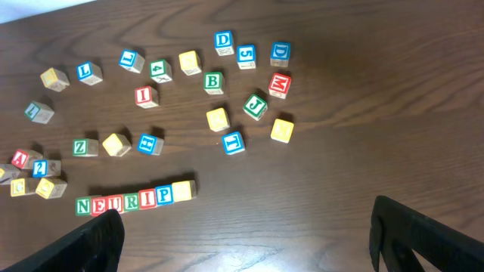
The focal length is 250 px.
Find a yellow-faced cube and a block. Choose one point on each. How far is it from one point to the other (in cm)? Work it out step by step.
Yellow-faced cube: pixel (283, 128), depth ≈ 39.1 cm
Block: pixel (131, 60), depth ≈ 45.0 cm
Gap in the image plane ≈ 29.6 cm
Depth gap = 45.0 - 39.1 = 5.9 cm
Distance = √(gap in the image plane² + depth gap²) = √(29.6² + 5.9²) = 30.2 cm
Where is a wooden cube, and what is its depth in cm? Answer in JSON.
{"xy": [54, 78], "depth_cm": 47.1}
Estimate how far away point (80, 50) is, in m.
0.51
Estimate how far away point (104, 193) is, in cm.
45.4
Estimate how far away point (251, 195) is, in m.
0.41
